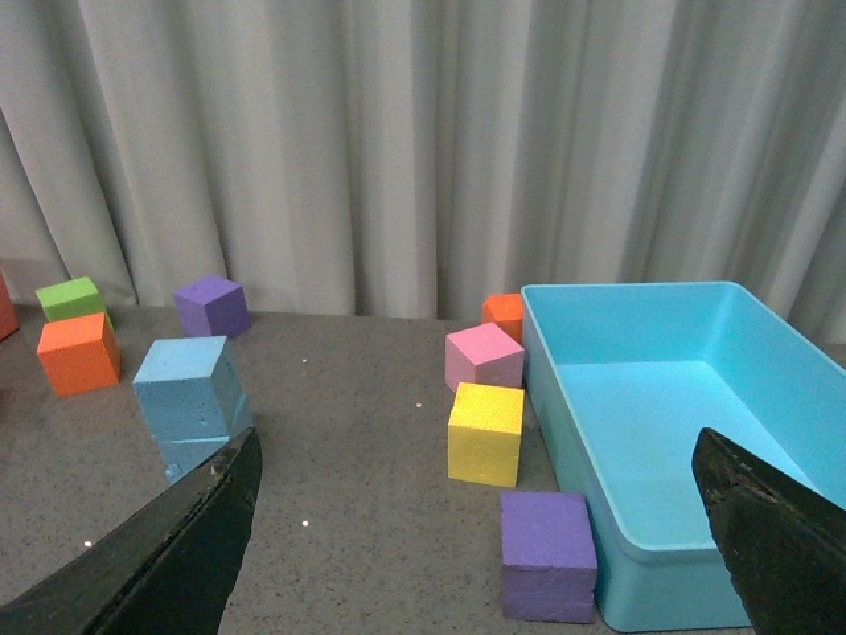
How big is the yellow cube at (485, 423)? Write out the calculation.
Physical size ≈ 8.3 cm
Edges: (479, 482), (489, 386)
Size in pixels = √((489 - 479)² + (482 - 386)²) = 97 px
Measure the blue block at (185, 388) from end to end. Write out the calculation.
Physical size ≈ 7.9 cm
Edges: (137, 393), (240, 384)
Size in pixels = √((240 - 137)² + (393 - 384)²) = 103 px
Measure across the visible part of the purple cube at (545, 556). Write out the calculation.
Physical size ≈ 5.8 cm
Edges: (502, 556), (595, 556)
Size in pixels = 595 - 502 = 93 px
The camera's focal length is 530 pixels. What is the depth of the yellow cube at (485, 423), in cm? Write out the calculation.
Distance from the camera = focal length × physical size / size in pixels = 530 × 8.3 / 97 = 45.4 cm
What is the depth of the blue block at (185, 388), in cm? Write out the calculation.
Distance from the camera = focal length × physical size / size in pixels = 530 × 7.9 / 103 = 40.7 cm
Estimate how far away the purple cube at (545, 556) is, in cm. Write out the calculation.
Distance from the camera = focal length × physical size / size in pixels = 530 × 5.8 / 93 = 33.1 cm
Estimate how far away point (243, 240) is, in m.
0.696
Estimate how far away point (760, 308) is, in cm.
52.7
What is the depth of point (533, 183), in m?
0.646
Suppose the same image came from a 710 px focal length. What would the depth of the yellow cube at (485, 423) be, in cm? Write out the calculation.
Distance from the camera = focal length × physical size / size in pixels = 710 × 8.3 / 97 = 60.8 cm
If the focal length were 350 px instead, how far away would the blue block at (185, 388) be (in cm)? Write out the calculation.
Distance from the camera = focal length × physical size / size in pixels = 350 × 7.9 / 103 = 26.8 cm
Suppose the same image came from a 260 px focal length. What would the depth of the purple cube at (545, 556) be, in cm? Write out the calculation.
Distance from the camera = focal length × physical size / size in pixels = 260 × 5.8 / 93 = 16.2 cm
